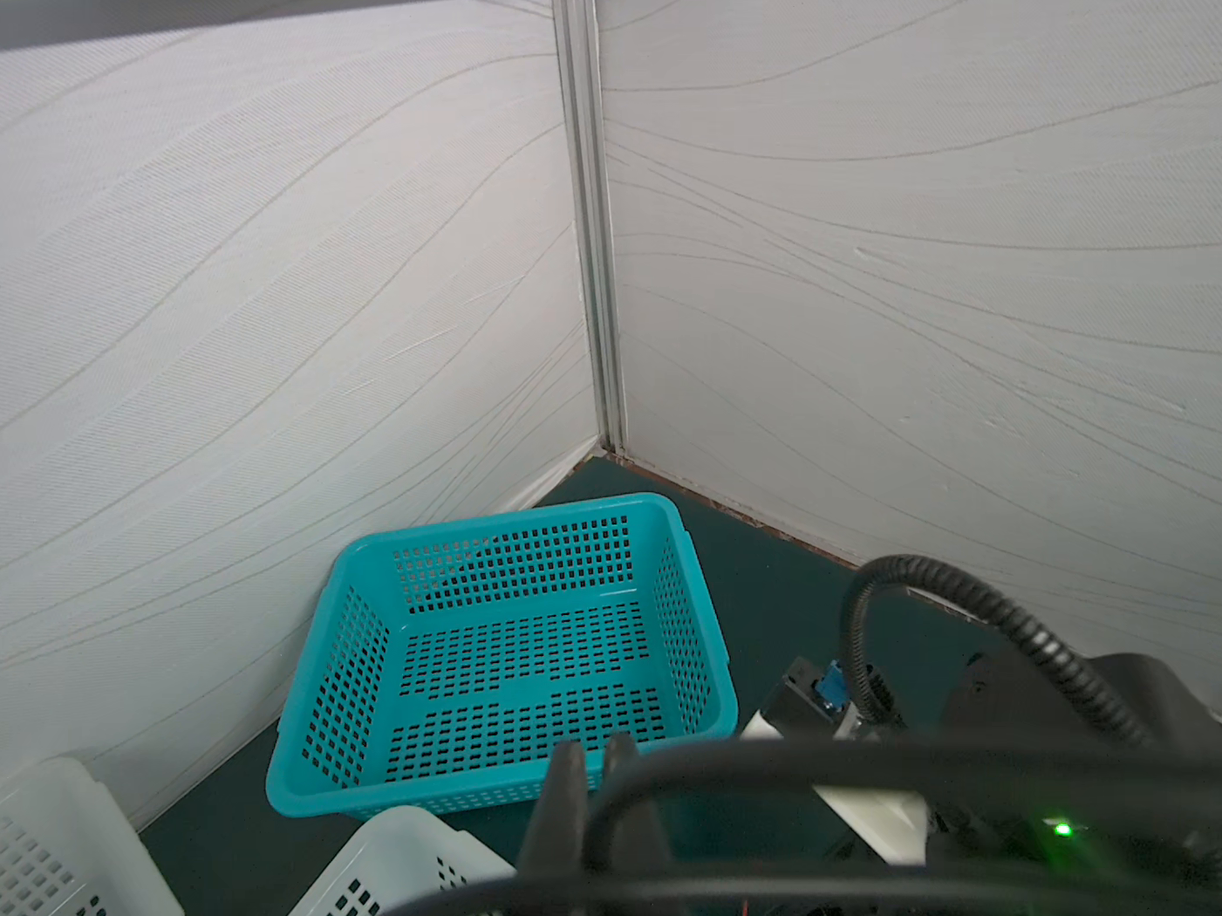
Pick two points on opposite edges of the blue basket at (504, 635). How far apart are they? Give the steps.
Real span ≈ 35.7 cm
Opposite edges: (289, 693), (717, 624)
Span in pixels = √((717 - 289)² + (693 - 624)²) = 434 px
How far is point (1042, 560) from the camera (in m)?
0.570
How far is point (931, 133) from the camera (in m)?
0.469
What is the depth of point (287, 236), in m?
0.474
